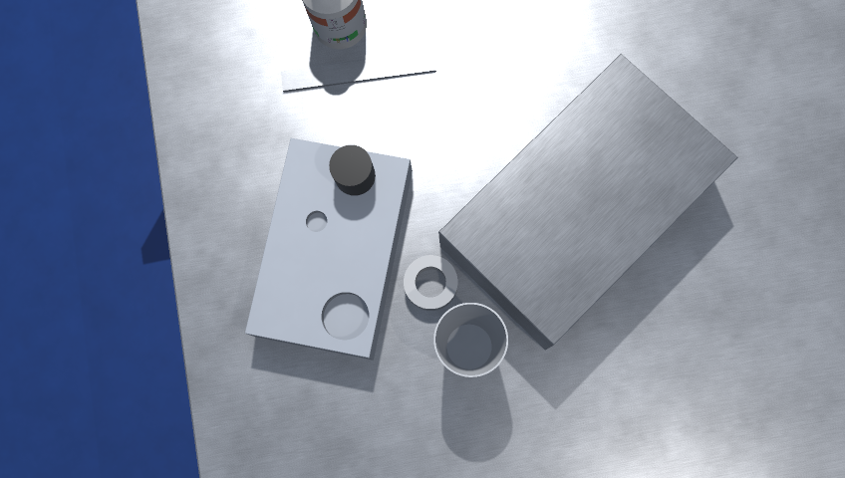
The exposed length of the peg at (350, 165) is 3.9 cm.
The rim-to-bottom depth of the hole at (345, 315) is 1.4 cm.
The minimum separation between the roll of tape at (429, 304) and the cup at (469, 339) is 2.2 cm.
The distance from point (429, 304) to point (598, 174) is 21.2 cm.
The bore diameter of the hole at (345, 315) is 4.8 cm.
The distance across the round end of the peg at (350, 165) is 4.2 cm.
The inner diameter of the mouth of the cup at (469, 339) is 6.5 cm.
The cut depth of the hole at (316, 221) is 0.9 cm.
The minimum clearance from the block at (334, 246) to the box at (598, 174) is 4.5 cm.
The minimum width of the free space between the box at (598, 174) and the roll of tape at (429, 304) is 0.7 cm.
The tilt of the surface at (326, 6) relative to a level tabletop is 55 degrees.
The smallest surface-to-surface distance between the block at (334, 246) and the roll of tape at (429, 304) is 1.6 cm.
